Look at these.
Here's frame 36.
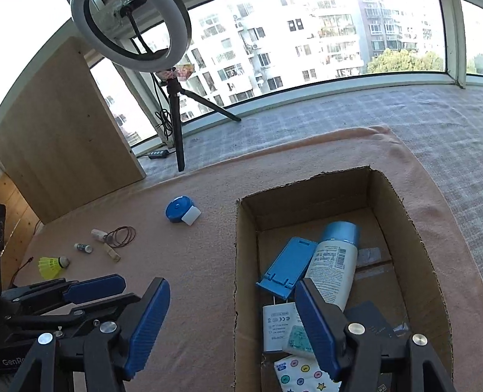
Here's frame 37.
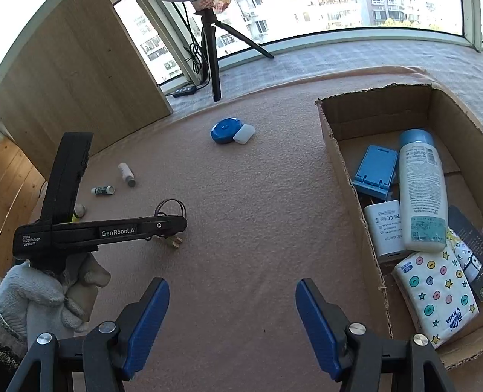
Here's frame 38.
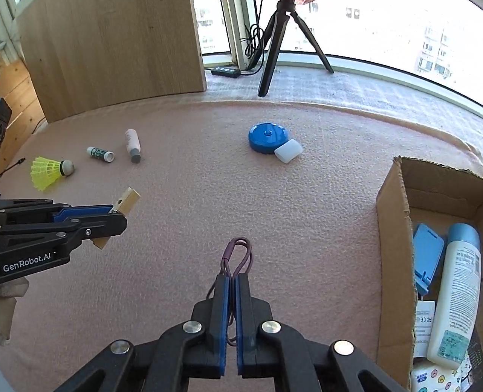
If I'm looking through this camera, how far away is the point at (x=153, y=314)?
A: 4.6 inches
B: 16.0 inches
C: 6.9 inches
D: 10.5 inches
C: 6.9 inches
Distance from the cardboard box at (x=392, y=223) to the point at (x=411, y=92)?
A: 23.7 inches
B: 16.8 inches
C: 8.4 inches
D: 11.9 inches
B: 16.8 inches
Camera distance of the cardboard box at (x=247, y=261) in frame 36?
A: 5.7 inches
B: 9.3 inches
B: 9.3 inches
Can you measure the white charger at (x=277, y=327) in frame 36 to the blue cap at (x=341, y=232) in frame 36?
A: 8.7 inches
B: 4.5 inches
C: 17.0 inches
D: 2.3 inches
B: 4.5 inches
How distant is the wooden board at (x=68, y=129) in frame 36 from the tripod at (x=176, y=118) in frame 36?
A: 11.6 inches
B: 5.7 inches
A: 11.6 inches
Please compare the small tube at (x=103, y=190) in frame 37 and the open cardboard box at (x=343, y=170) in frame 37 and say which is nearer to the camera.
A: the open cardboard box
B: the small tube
A: the open cardboard box
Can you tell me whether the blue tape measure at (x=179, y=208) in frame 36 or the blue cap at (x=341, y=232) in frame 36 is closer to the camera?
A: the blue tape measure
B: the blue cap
B: the blue cap
